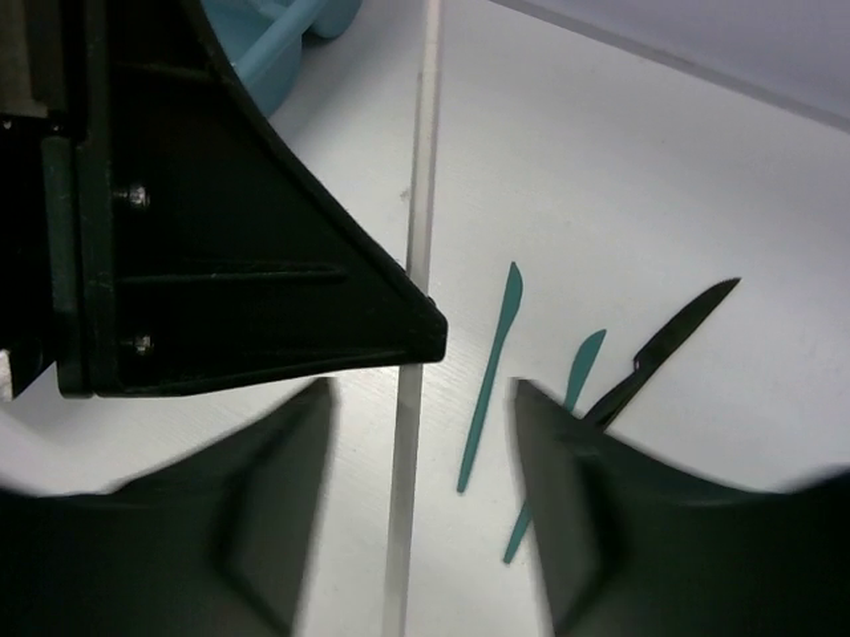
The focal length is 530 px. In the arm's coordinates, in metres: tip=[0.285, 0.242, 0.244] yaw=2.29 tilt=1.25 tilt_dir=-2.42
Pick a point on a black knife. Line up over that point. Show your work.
Black knife: pixel (668, 339)
Going straight down, the gripper lands at: (420, 389)
Offset right in the image ≈ 0.187 m
Offset up in the image ≈ 0.102 m
Image right, in the arm's axes = (cos(yaw), sin(yaw)) = (cos(2.29), sin(2.29)) = (-0.659, 0.752)
Image up, in the arm's axes = (-sin(yaw), cos(yaw)) = (-0.752, -0.659)
Move = offset right · image right + offset up · image up = 0.187 · (-0.659, 0.752) + 0.102 · (-0.752, -0.659) = (-0.200, 0.073) m
Target = tip + move = (0.285, 0.242) + (-0.200, 0.073) = (0.085, 0.315) m
Length of the move = √((-0.200)² + 0.073²) = 0.213 m
Already lined up (within 0.02 m)? 0.213 ≥ 0.02, so no
